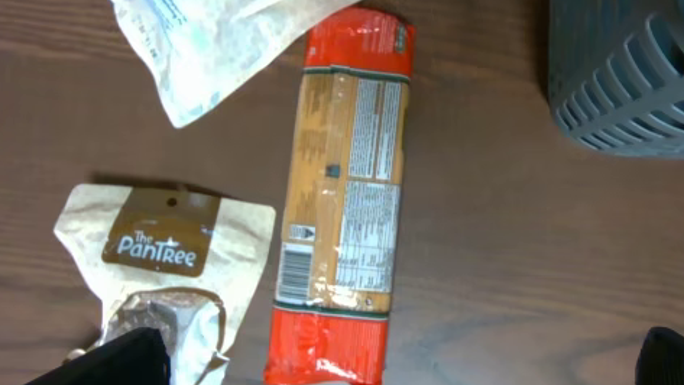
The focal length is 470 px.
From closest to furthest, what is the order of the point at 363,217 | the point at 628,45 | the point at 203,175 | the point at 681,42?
the point at 681,42
the point at 628,45
the point at 363,217
the point at 203,175

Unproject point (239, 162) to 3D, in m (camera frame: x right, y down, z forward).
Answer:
(-0.082, -0.024, 0.394)

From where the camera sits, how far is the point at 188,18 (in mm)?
367

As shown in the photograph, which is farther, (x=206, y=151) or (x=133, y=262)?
(x=206, y=151)

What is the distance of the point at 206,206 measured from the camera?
380 millimetres

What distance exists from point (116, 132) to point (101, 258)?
114mm

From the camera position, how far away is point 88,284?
35.3cm

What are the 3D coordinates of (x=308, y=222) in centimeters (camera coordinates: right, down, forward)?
(-2.4, 2.2, 35.5)

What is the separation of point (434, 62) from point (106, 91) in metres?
0.28

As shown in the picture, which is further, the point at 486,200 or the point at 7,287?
the point at 7,287

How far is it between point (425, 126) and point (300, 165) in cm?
10.6

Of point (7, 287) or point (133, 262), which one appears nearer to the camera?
point (133, 262)

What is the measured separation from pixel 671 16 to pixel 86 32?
17.06 inches

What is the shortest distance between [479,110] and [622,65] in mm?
176

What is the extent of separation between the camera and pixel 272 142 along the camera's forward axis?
39.2 centimetres

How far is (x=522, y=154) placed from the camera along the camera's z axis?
14.44 inches

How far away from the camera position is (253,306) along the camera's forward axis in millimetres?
384

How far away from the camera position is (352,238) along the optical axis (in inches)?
13.76

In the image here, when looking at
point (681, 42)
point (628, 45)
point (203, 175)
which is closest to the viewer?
point (681, 42)

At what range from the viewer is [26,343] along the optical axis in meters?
0.40

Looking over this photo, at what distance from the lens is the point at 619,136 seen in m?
0.27

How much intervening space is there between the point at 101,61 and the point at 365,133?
23.8 cm

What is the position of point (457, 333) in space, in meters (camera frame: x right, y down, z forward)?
(0.091, 0.111, 0.362)
